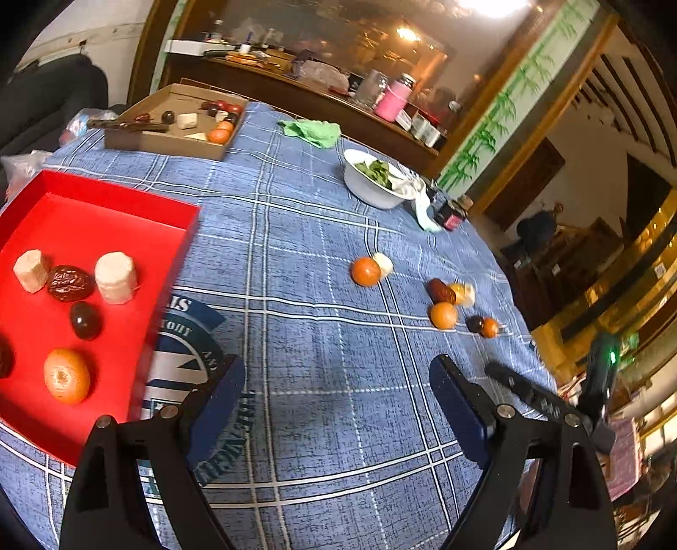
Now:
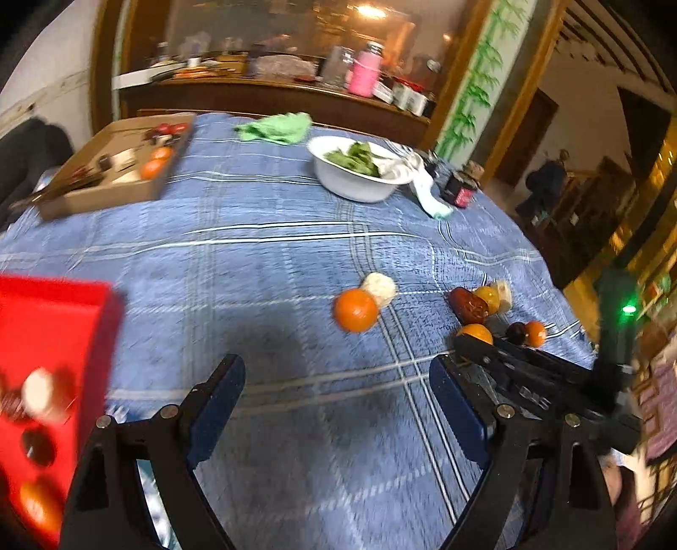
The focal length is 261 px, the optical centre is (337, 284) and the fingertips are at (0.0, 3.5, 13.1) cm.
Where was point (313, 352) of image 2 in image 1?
[335, 290]
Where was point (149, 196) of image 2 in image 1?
[216, 157]
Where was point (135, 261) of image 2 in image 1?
[206, 201]
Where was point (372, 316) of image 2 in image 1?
[375, 279]
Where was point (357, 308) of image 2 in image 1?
[368, 268]
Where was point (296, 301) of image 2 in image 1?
[326, 257]
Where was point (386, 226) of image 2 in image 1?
[390, 227]
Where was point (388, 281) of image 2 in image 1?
[388, 261]
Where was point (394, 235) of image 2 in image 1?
[396, 233]
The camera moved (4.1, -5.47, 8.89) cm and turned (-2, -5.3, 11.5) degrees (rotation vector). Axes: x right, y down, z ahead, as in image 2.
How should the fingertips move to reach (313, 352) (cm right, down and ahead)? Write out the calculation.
Match in image 1: (335, 290)
Lens distortion: small
With the camera's turn undone = (335, 290) rotated by (2, 5.3, -11.5) degrees = (359, 279)
Parallax in y = 279 - 352 = -73 px
Pixels from centre = 279 - 284 = -5 px
Depth = (focal length * move down - pixels from centre * move ahead) / parallax = (261 * (-5.47) - (-5) * 8.89) / (-73) = (-1427.67 - (-44.45)) / (-73) = -1383.22 / (-73) = 18.9 cm
Right of the camera = (x - centre x) * depth / focal length = (313 - 337) * 18.9 / 261 = -1.7 cm
Down from the camera = (y - centre y) * depth / focal length = (352 - 284) * 18.9 / 261 = 4.9 cm
From the fingertips = (right, down, depth) - fingertips = (-1.7, 4.9, 18.9) - (0.0, 3.5, 13.1) = (-1.7, 1.4, 5.8) cm
Is that point where the fingertips would close? no
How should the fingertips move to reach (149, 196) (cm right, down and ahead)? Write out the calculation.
Match in image 1: (216, 157)
Lens distortion: too large to triangulate
Depth ~ 22.6 cm
Right of the camera ~ -21.3 cm
Down from the camera ~ -10.0 cm
From the fingertips = (right, down, depth) - fingertips = (-21.3, -10.0, 22.6) - (0.0, 3.5, 13.1) = (-21.3, -13.5, 9.5) cm
Is that point where the fingertips would close? no
